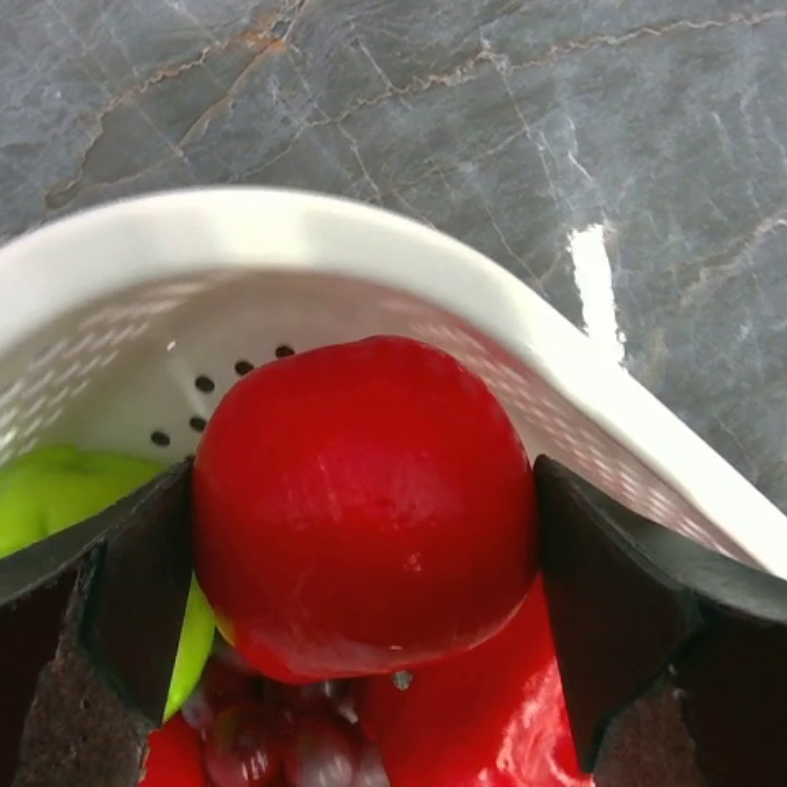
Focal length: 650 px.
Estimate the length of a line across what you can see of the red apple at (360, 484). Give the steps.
True span ≈ 5.9 cm
Endpoints: (346, 342), (379, 672)
Apparent span = √((379 - 346)² + (672 - 342)²) = 332 px
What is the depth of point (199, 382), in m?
0.181
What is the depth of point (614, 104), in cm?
17.3
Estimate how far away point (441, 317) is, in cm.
10.9
